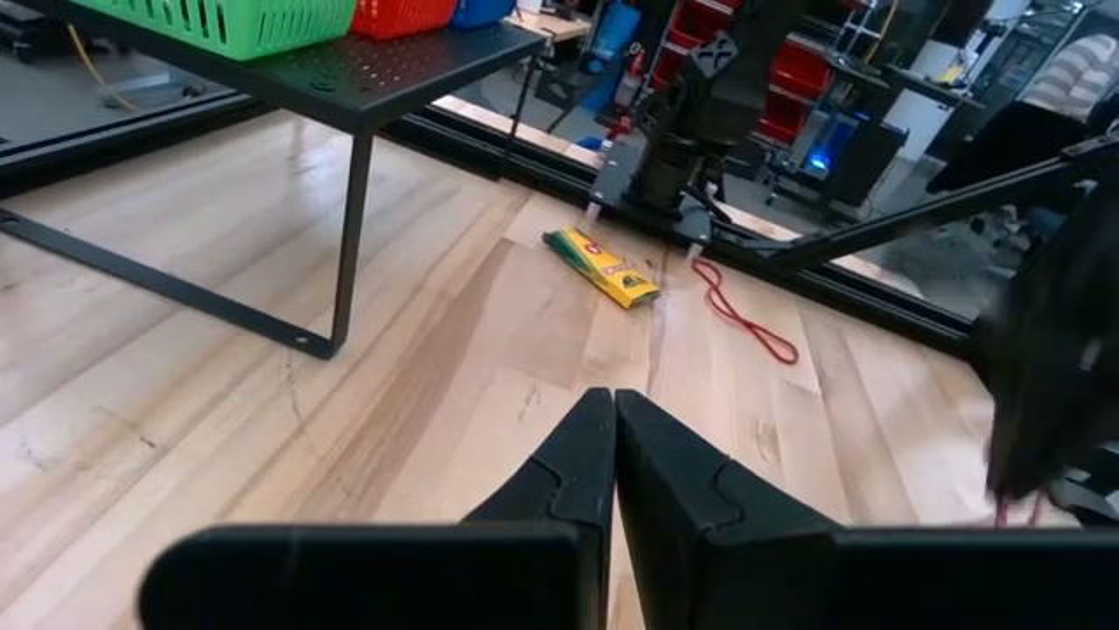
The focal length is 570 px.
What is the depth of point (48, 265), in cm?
29.1
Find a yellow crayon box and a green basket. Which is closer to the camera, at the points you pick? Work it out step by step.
Yellow crayon box: at (597, 263), depth ≈ 45.3 cm
Green basket: at (247, 28), depth ≈ 21.2 cm
Comparison: 21.2 < 45.3
Closer: green basket
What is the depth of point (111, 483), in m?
0.21
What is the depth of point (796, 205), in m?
3.70
